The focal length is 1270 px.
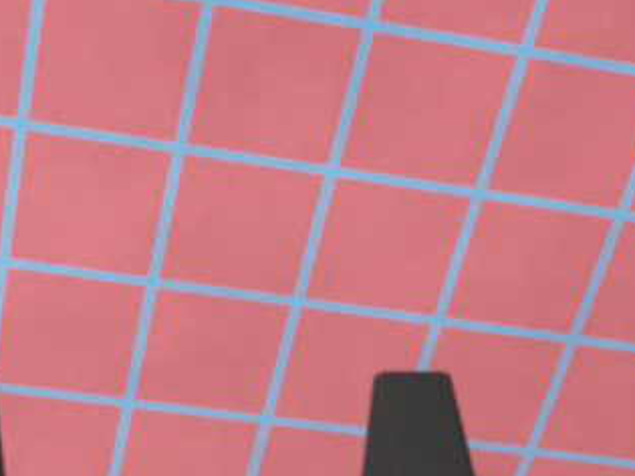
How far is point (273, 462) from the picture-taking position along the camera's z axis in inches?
10.12

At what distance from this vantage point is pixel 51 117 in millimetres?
215

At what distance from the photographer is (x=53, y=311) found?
23.3 centimetres

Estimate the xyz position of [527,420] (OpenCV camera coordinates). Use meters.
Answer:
(0.042, 0.037, 0.260)

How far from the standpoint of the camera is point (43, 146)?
21.7cm

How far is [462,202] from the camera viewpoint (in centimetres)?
23.4

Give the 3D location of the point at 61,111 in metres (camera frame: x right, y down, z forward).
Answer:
(-0.044, -0.022, 0.214)

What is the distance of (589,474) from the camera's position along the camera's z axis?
269 mm

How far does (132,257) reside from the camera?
0.754 feet

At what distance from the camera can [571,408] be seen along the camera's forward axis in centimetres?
26.0

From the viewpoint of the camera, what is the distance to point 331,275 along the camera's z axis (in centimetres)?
23.8

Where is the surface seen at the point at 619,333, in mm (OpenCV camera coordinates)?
(59, 19, 253)
